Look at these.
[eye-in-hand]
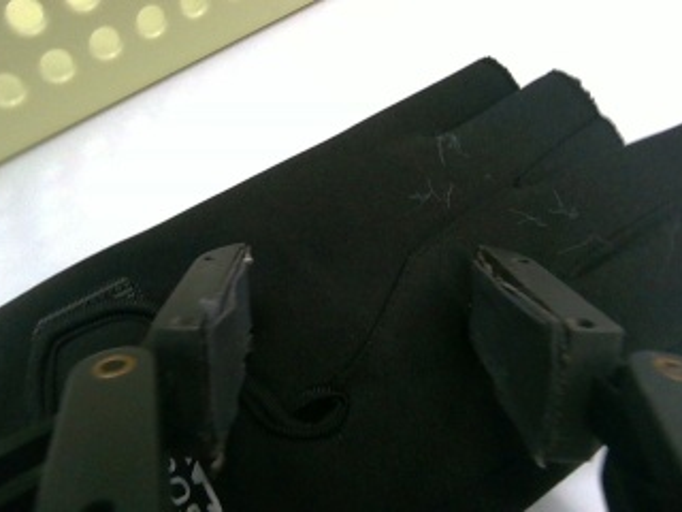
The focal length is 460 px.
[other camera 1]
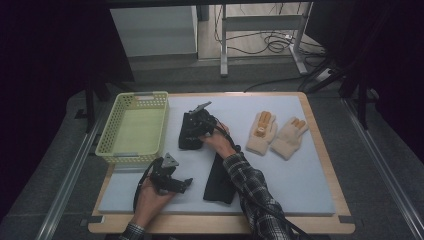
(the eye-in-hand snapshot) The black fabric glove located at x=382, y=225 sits 112 mm from the camera.
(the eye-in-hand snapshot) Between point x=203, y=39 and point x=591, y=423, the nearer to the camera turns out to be point x=591, y=423.
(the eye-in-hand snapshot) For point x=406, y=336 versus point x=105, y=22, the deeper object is point x=105, y=22.
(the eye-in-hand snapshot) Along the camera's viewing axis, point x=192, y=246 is 103 mm out.
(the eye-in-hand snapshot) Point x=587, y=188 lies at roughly 120 mm from the camera.
